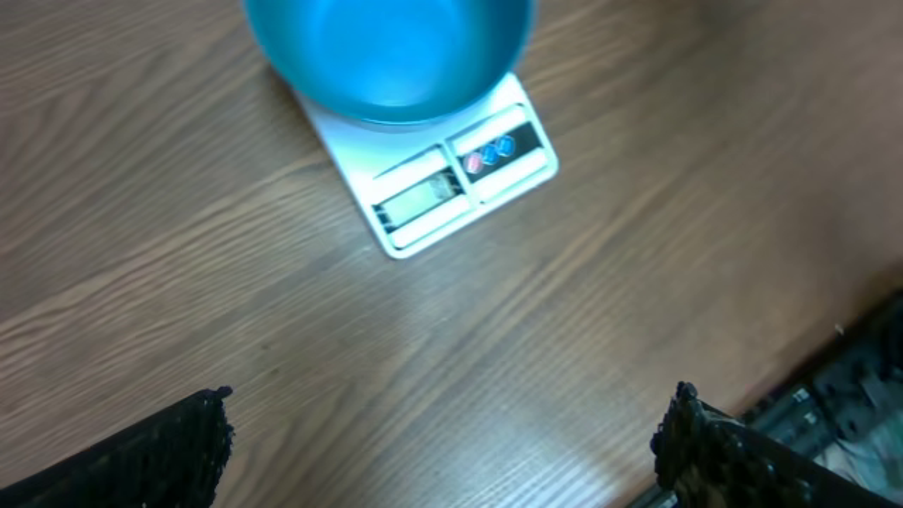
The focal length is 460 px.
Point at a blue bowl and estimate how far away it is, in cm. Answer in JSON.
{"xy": [397, 61], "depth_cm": 33.0}
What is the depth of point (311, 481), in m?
0.331
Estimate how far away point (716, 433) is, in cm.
8.0
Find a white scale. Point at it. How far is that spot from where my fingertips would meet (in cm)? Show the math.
Where the fingertips would meet: pixel (448, 416), depth ≈ 9.5 cm
White scale: pixel (433, 174), depth ≈ 34.2 cm
Forward = object depth - fingertip depth = 34.2 - 9.5 = 24.7 cm
Right of the fingertips ≈ -1.4 cm
Down from the fingertips ≈ -9.4 cm
Straight-line distance = √(forward² + right² + down²) = √(24.7² + (-1.4)² + (-9.4)²) = 26.5 cm
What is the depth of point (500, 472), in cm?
35.3
